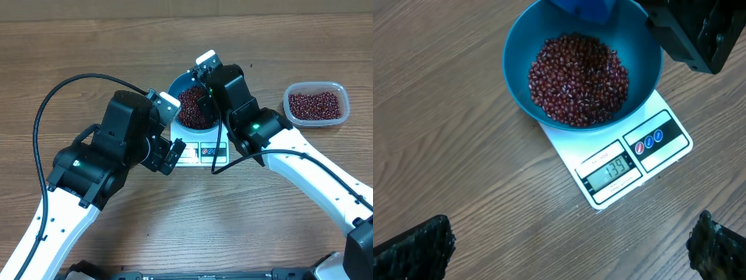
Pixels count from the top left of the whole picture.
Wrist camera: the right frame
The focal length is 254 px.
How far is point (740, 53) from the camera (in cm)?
35.8
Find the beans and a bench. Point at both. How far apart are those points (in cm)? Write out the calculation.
Beans: pixel (579, 78), depth ≈ 30.4 cm
Bench: pixel (419, 140), depth ≈ 36.3 cm
Difference across the image ≈ 24.2 cm
Depth difference = 36.3 - 30.4 = 5.9 cm
Total distance = sqrt(difference across the image^2 + depth difference^2) = sqrt(24.2^2 + 5.9^2) = 24.9 cm
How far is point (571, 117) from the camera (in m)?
0.299
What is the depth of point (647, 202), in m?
0.320
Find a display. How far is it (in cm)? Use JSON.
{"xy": [612, 169], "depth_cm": 31.6}
